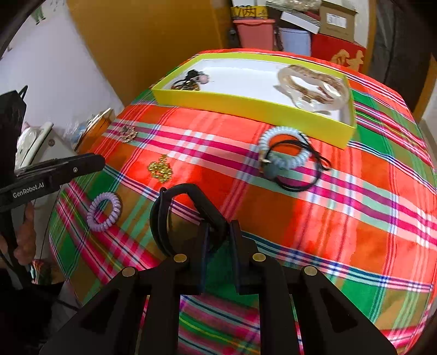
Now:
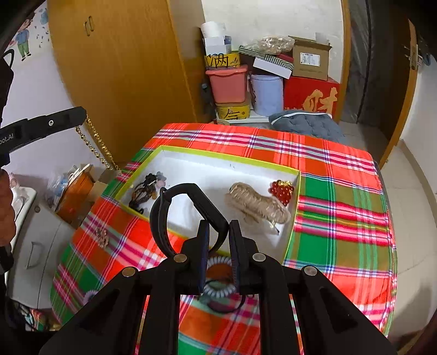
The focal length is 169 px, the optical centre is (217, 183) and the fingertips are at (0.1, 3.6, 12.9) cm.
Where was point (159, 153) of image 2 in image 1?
[199, 61]
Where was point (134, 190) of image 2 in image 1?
[173, 85]
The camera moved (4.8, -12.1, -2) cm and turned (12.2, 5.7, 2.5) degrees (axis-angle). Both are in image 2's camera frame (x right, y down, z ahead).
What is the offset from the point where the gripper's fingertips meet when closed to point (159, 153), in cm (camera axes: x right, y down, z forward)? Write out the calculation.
Same point in image 1: (199, 61)
Lens distortion: too large to triangulate
Depth ~ 34.2 cm
Right of the camera ~ -12.3 cm
Down from the camera ~ -6.3 cm
Offset = (right, down, depth) - fingertips = (-12.3, -6.3, 34.2) - (0.1, 3.6, 12.9) = (-12.4, -9.9, 21.3) cm
Between the fingers? no
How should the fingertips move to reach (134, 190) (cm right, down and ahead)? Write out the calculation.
Same point in image 1: (173, 85)
Lens distortion: too large to triangulate
Depth ~ 28.8 cm
Right of the camera ~ -15.5 cm
Down from the camera ~ 1.4 cm
Offset = (right, down, depth) - fingertips = (-15.5, 1.4, 28.8) - (0.1, 3.6, 12.9) = (-15.6, -2.2, 15.9) cm
Between the fingers? no
